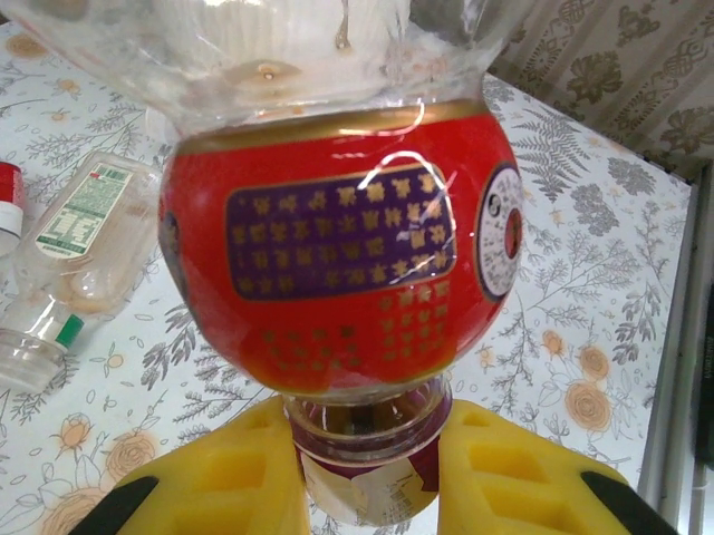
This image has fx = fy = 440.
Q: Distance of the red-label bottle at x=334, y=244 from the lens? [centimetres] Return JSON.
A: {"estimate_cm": 5.2}
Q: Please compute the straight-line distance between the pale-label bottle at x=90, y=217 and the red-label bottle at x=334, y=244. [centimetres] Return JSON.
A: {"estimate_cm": 28.6}
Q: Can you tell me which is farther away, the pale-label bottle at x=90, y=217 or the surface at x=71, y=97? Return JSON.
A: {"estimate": "surface at x=71, y=97"}
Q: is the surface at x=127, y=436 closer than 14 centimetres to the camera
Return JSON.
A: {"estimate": false}
